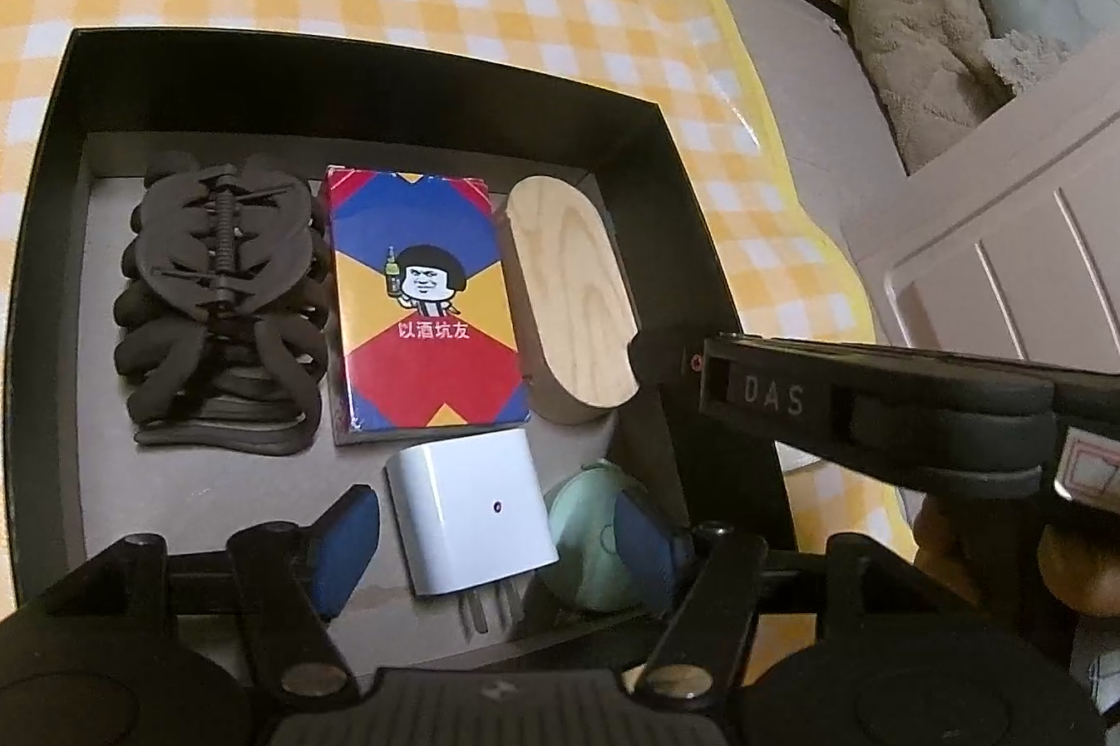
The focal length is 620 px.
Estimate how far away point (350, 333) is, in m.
0.179
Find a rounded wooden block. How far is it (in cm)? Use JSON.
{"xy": [574, 320], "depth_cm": 21.4}
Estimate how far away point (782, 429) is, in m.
0.119
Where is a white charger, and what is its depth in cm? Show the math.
Location: (472, 518)
Endpoints: (452, 439), (488, 582)
Apparent span = sqrt((488 - 452)**2 + (582 - 439)**2) = 147 px
True span ~ 4.2 cm
Depth = focal length * true span / apparent span = 620 * 4.2 / 147 = 17.7 cm
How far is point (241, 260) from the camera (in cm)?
14.4
